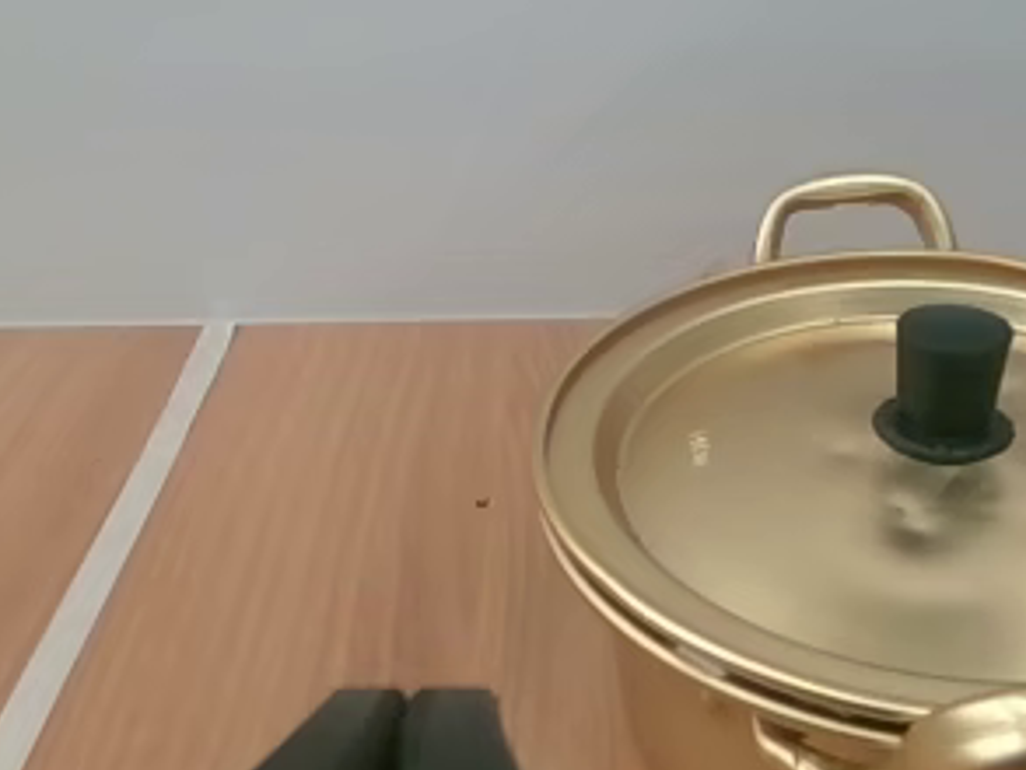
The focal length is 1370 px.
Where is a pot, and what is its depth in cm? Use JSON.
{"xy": [971, 551], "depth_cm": 24.7}
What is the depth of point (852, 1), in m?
0.43
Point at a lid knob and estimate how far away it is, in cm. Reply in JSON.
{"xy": [947, 425], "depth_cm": 26.8}
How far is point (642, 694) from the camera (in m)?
0.27
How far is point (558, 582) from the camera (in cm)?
36.4
